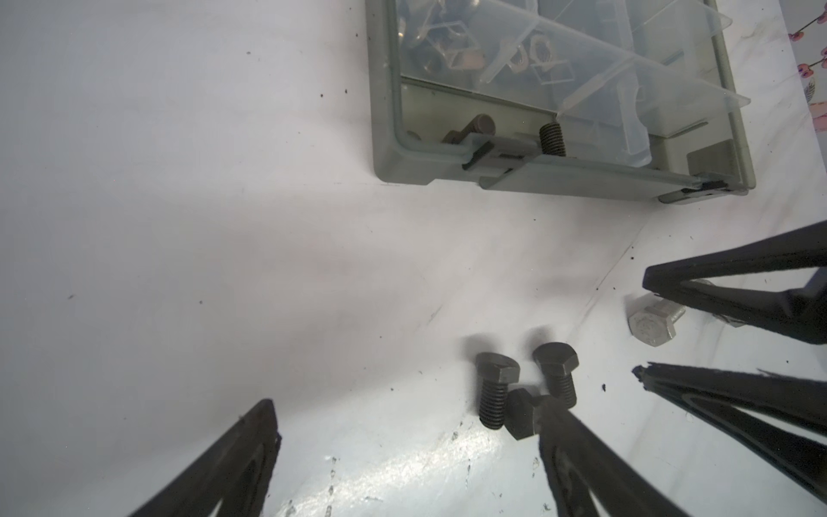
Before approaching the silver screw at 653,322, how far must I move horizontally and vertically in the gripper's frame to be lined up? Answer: right 0.176m / down 0.047m
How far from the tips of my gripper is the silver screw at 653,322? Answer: 0.207m
